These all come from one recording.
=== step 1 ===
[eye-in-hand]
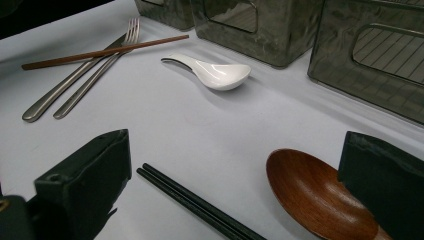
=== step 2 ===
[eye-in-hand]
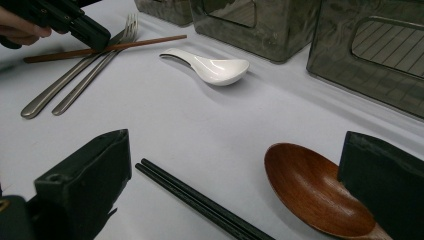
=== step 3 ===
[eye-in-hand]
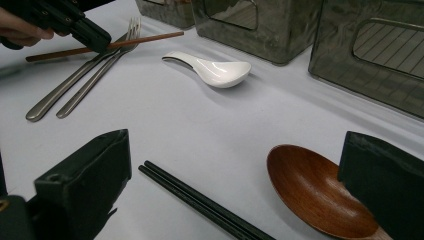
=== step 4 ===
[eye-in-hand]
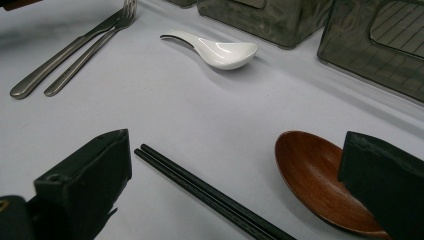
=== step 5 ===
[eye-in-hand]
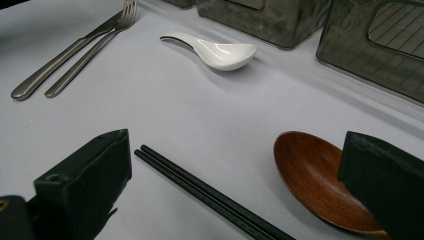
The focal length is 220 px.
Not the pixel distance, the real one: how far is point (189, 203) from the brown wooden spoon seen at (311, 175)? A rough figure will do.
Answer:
roughly 7 cm
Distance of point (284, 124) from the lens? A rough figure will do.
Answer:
roughly 16 cm
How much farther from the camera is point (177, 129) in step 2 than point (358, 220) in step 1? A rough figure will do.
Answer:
7 cm
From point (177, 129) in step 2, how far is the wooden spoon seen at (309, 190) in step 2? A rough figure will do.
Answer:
roughly 11 cm
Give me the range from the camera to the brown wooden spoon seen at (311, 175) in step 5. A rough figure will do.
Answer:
roughly 12 cm
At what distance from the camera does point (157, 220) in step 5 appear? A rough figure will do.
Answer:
roughly 12 cm
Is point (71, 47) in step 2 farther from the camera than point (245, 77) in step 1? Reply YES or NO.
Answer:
YES
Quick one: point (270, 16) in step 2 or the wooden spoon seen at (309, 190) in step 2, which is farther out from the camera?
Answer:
point (270, 16) in step 2
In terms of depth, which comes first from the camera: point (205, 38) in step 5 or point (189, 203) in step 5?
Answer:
point (189, 203) in step 5
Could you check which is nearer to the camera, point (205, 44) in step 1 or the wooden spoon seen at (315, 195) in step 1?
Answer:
the wooden spoon seen at (315, 195) in step 1
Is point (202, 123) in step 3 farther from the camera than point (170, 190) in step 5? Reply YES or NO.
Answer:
YES
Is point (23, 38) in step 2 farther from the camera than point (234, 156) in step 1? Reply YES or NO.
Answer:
YES
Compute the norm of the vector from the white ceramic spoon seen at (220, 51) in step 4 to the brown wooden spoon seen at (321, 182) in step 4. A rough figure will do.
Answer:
roughly 14 cm
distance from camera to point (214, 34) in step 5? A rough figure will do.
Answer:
roughly 26 cm
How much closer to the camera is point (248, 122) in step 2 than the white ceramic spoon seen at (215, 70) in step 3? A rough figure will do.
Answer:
4 cm
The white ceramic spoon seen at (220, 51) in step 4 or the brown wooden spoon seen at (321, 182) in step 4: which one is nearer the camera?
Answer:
the brown wooden spoon
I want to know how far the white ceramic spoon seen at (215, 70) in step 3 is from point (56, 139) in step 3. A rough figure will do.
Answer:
roughly 17 cm
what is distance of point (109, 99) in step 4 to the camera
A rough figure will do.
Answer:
roughly 20 cm
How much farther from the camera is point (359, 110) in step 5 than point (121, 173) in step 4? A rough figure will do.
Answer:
8 cm
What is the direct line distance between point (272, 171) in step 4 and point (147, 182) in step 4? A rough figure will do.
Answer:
roughly 8 cm
